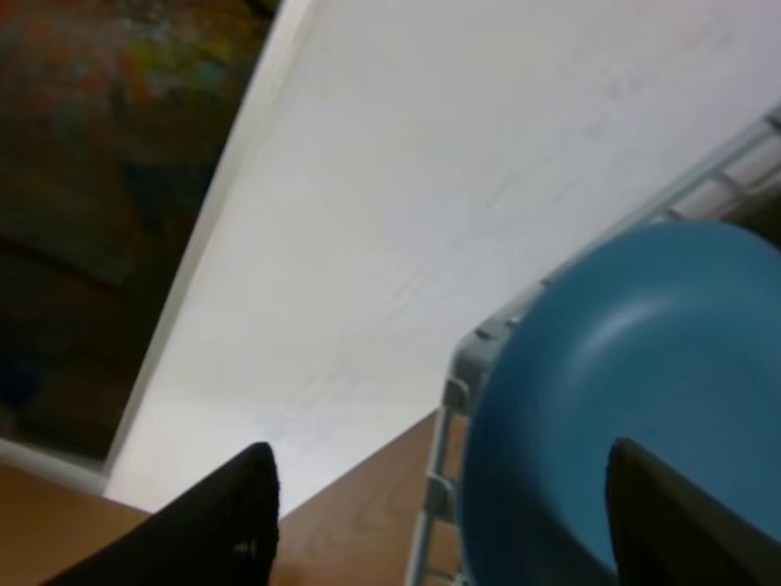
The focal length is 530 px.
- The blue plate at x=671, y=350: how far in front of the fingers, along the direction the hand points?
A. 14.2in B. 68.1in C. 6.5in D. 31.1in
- C. 6.5in
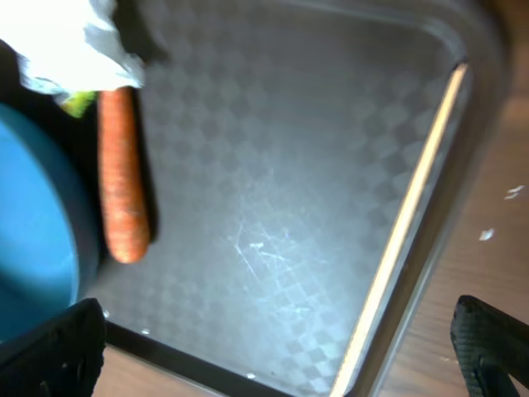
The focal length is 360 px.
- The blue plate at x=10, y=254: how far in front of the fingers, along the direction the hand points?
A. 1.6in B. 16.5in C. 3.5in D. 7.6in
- D. 7.6in
